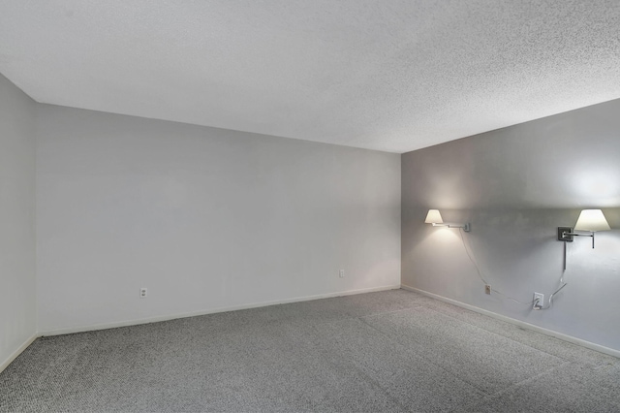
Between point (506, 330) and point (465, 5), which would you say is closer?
point (465, 5)

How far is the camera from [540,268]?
321 cm

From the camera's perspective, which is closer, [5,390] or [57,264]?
[5,390]

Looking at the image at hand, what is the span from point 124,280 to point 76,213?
2.94 feet

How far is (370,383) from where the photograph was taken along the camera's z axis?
220 cm

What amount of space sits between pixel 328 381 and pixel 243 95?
2627 millimetres

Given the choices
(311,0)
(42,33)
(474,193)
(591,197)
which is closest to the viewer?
(311,0)

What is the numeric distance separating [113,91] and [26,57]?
0.63 m

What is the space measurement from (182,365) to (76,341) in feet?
4.28

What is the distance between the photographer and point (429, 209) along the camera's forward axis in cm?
462

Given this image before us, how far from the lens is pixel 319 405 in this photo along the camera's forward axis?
6.37 feet

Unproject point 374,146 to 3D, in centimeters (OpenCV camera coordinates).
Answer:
(107, -99, 472)

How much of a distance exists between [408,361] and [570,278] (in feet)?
6.58

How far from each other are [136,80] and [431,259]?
4463 millimetres

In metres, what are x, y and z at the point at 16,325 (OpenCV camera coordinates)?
(-2.66, 1.08, 2.57)

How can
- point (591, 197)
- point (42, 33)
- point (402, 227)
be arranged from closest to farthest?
point (42, 33) → point (591, 197) → point (402, 227)

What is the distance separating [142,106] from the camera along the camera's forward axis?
120 inches

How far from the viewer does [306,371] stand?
2.35 m

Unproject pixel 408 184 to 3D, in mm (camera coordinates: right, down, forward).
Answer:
(1744, -387, 5023)

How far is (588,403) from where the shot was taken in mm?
2000

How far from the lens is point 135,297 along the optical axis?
3318mm

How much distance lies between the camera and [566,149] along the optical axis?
3.01 metres
